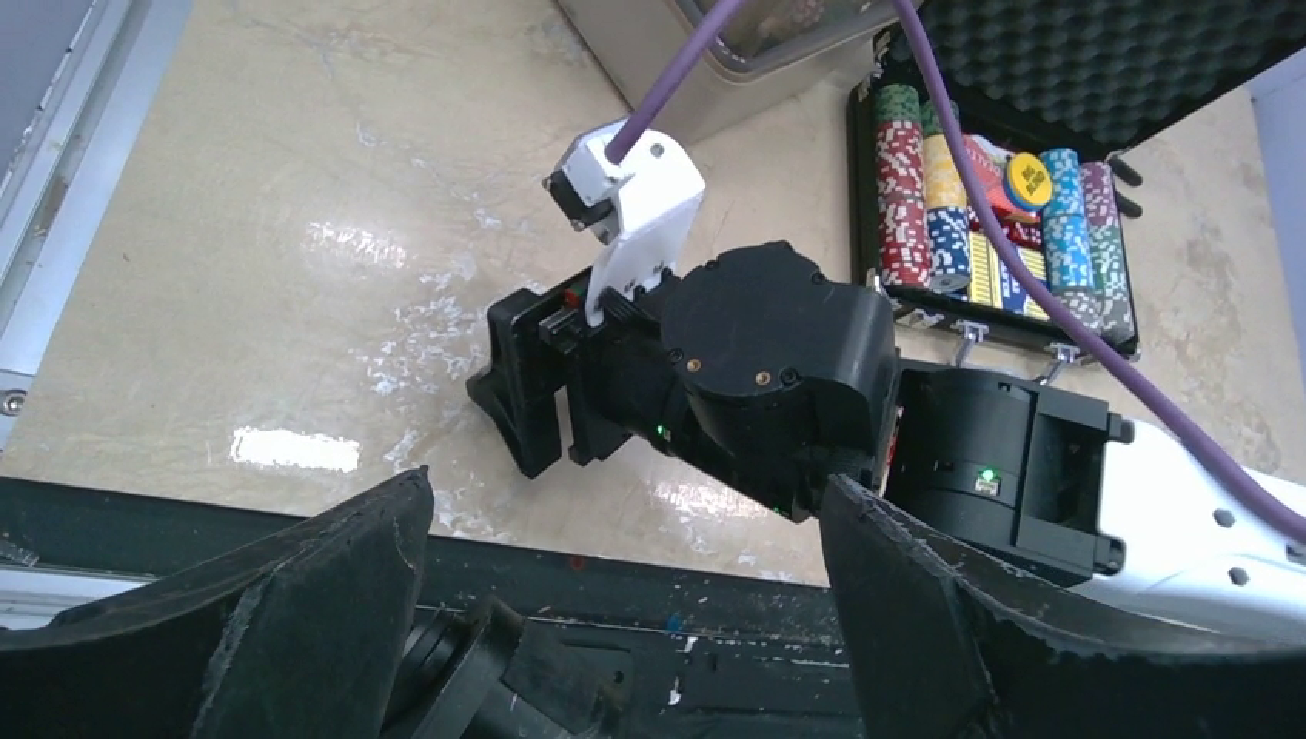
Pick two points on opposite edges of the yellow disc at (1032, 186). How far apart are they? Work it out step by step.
Real size: about 5.3 cm
Edge pixels: (1007, 162), (1048, 202)
Size in the image = sqrt((1048 - 1007)^2 + (202 - 162)^2) = 57 px
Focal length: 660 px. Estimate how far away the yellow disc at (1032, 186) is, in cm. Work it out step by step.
Depth = focal length * real size / size in the image = 660 * 5.3 / 57 = 61.4 cm
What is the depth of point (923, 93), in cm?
55.8
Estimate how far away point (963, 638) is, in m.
0.079
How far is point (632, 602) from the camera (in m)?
0.403
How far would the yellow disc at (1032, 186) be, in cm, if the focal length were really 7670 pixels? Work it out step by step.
Depth = focal length * real size / size in the image = 7670 * 5.3 / 57 = 713.2 cm
